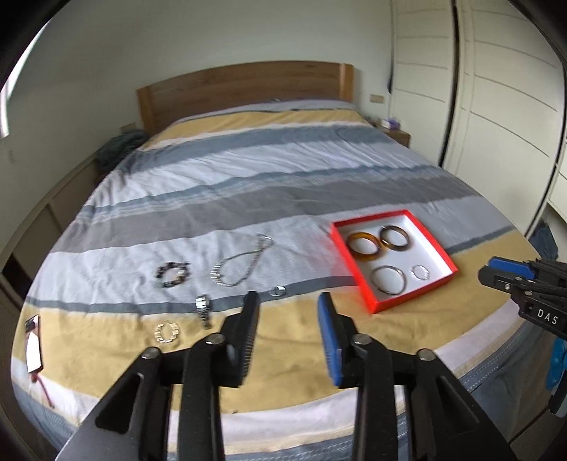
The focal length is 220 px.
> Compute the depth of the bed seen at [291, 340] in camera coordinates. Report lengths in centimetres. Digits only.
29.2
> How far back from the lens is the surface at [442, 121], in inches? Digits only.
47.0
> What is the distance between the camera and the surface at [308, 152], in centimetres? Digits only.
84.6
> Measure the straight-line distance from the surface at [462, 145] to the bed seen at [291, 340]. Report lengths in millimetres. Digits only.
1717
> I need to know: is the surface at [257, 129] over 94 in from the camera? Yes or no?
no
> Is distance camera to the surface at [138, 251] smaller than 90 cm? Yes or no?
yes
